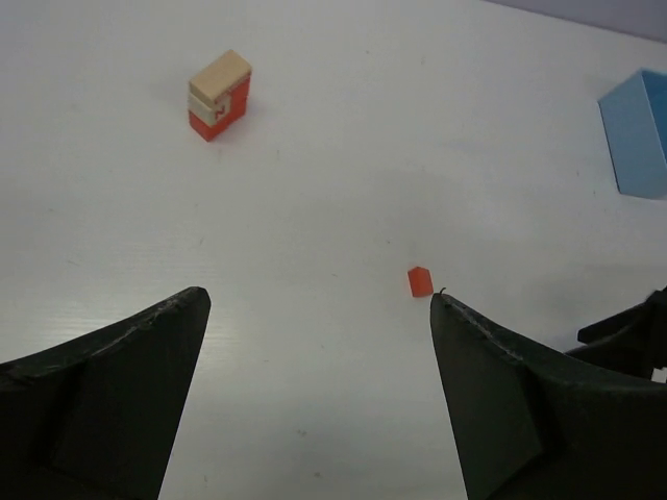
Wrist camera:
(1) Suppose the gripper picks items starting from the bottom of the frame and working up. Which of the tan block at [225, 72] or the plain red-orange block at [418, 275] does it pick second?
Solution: The tan block
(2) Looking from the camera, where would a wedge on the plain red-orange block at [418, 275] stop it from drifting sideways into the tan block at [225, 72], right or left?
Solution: Left
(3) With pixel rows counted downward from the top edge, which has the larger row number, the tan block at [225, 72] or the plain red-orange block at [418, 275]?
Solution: The plain red-orange block
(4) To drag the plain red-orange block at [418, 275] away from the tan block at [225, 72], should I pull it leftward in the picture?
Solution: No
